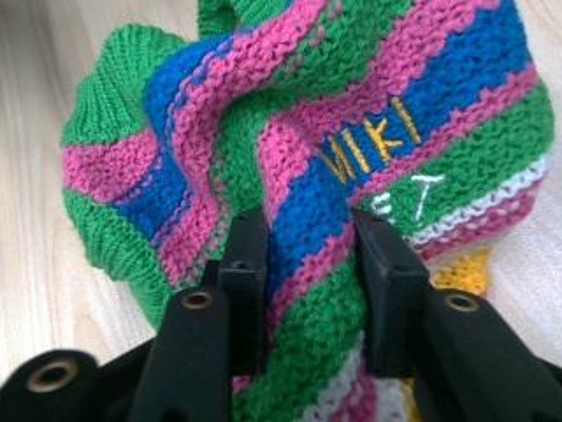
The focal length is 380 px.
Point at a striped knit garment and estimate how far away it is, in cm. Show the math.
Position in the image: (334, 106)
Edges: (69, 210), (529, 210)
Span in the image = 529 - 69 = 460 px
Actual span: about 11.5 cm
Depth = focal length * actual span / span in the image = 380 * 11.5 / 460 = 9.5 cm
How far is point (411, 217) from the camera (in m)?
0.090
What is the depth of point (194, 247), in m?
0.101
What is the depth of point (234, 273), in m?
0.069
